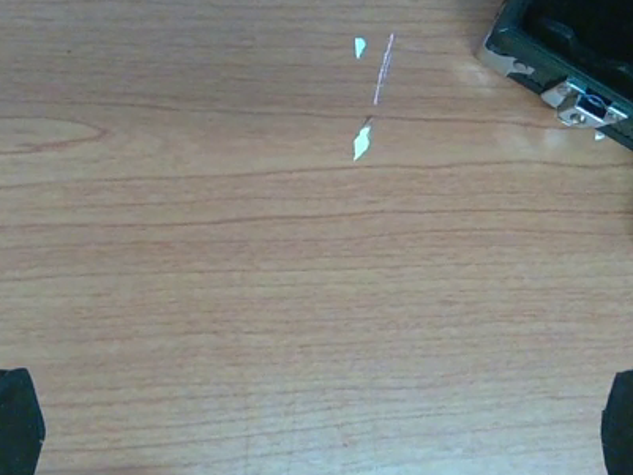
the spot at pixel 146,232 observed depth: 23.1 cm
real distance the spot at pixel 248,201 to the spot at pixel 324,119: 4.4 cm
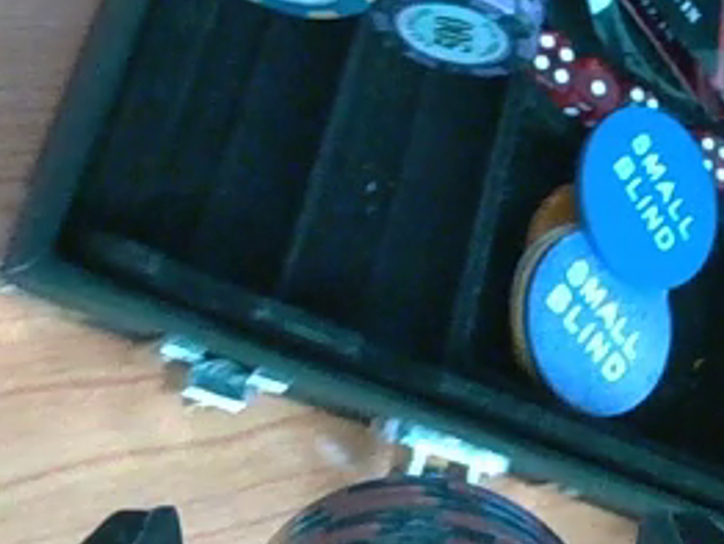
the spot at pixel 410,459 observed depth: 23.9 cm
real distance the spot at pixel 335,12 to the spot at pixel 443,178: 5.1 cm
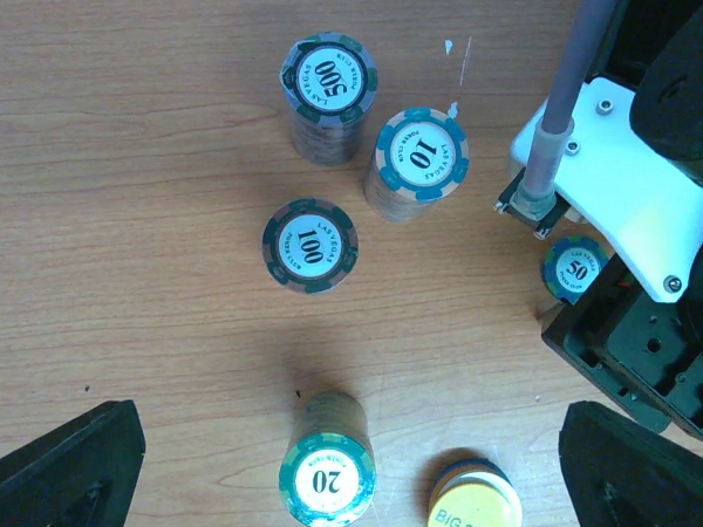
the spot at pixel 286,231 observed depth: 18.8 cm
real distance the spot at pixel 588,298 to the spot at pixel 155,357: 21.6 cm
